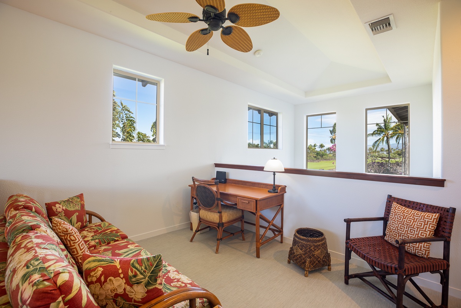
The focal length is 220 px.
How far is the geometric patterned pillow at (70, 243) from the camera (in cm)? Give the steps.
Edge pixels: (52, 218), (82, 266)
Physical size: about 39.2 cm
Size in pixels = sqrt((82 - 52)^2 + (266 - 218)^2) = 57 px
Distance = focal length * physical size / size in pixels = 220 * 39.2 / 57 = 151.3 cm
